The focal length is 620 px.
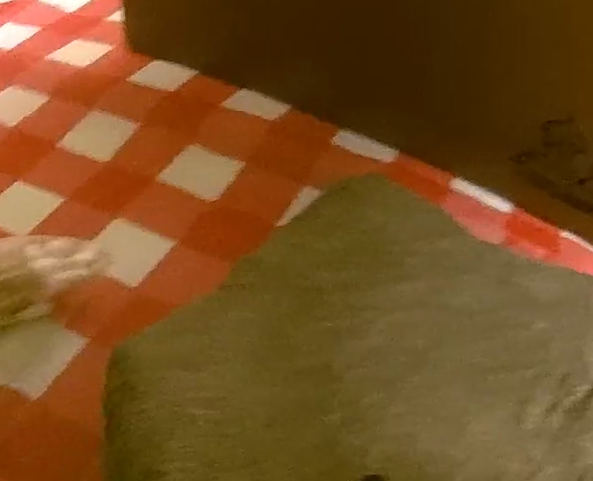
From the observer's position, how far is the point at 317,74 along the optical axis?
27.8 centimetres

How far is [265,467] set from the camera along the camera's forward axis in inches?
5.42

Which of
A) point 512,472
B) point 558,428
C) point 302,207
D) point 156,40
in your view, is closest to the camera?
point 512,472

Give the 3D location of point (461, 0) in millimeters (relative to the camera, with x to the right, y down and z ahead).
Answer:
(61, -91, 220)

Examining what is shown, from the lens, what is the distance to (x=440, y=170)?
274 mm

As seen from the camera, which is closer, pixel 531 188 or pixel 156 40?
pixel 531 188

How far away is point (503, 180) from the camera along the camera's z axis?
0.851ft

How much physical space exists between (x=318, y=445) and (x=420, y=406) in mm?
44

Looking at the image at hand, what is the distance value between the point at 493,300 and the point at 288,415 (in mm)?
92

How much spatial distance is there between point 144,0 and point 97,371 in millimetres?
199

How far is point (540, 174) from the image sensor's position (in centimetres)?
24.6

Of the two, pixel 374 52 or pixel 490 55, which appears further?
pixel 374 52

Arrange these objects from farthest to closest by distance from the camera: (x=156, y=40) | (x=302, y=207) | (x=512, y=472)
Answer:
(x=156, y=40)
(x=302, y=207)
(x=512, y=472)

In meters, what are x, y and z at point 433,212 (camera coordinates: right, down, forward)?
(0.053, -0.012, 0.240)

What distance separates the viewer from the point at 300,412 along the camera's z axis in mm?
155

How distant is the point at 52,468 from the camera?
162 millimetres

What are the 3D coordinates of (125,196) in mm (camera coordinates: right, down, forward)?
(-68, -18, 247)

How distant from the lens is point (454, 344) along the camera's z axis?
198 mm

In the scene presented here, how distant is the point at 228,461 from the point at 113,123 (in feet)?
0.629

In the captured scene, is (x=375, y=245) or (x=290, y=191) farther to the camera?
(x=290, y=191)

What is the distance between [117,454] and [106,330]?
7.6 cm

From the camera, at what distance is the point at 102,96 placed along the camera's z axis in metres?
0.295

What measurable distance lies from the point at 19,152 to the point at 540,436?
0.777 ft
